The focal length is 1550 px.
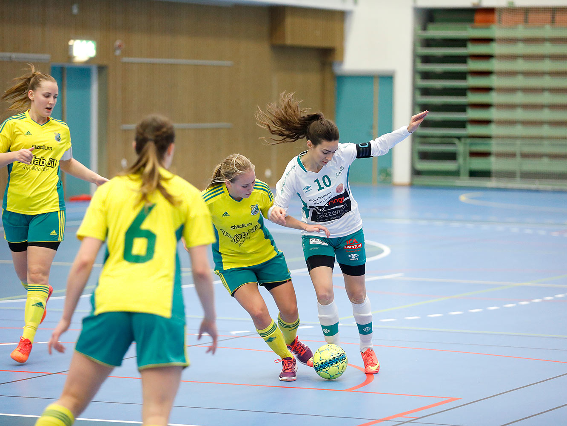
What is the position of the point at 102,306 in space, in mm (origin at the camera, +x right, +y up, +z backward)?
(-700, -360, -5990)

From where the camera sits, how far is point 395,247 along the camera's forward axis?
73.4 ft

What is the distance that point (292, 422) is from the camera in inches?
331

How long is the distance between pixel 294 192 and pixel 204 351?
182 centimetres

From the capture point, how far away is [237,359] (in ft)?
36.7

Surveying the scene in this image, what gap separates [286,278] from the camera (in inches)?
404

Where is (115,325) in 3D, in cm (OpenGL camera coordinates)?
(-65, -43, -598)

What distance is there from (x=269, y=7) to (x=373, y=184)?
6556 mm

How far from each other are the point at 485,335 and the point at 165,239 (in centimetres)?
686

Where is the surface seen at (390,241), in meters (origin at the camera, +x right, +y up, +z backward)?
(1.64, -0.43, -23.60)

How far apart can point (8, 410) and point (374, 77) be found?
35571 mm

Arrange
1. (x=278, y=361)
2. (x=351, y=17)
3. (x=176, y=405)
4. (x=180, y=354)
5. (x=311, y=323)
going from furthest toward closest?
(x=351, y=17)
(x=311, y=323)
(x=278, y=361)
(x=176, y=405)
(x=180, y=354)

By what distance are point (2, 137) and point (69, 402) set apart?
5.54 m

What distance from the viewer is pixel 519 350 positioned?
37.9 feet

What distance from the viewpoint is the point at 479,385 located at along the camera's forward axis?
980cm

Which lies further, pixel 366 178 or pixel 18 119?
pixel 366 178

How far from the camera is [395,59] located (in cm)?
4279

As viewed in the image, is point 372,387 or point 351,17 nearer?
point 372,387

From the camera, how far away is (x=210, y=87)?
38432mm

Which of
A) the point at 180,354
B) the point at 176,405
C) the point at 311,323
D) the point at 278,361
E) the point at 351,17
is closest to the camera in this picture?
the point at 180,354

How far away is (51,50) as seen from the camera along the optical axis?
3210 centimetres

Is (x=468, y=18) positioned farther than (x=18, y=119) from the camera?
Yes

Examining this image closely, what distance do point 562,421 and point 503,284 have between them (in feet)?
28.8
